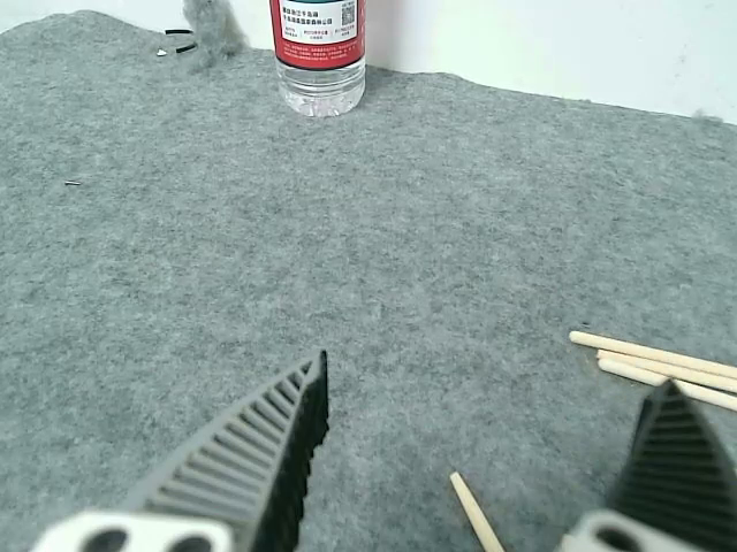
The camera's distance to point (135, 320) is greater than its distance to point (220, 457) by 0.151 m.
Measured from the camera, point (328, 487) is 0.192 m away.
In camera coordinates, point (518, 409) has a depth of 0.213 m.
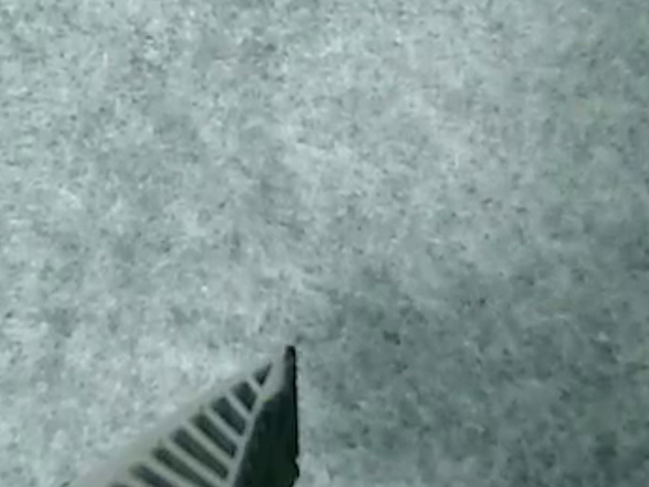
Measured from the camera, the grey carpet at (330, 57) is 0.150 m away.
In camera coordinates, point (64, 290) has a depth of 0.149 m.
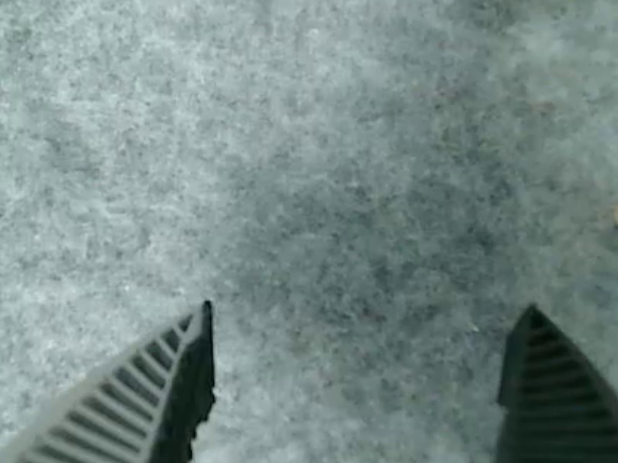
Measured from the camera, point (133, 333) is 0.141 m away.
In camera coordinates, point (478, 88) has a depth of 0.139 m.
